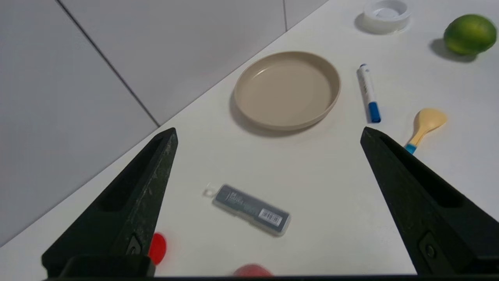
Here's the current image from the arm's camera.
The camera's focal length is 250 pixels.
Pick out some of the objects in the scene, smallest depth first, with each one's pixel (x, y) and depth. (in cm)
gray rectangular box: [274, 221]; 37.7 cm
red round object: [158, 247]; 38.4 cm
wooden spoon: [428, 120]; 42.1 cm
green fruit: [468, 34]; 45.7 cm
blue white marker: [368, 91]; 47.5 cm
beige round plate: [293, 90]; 53.0 cm

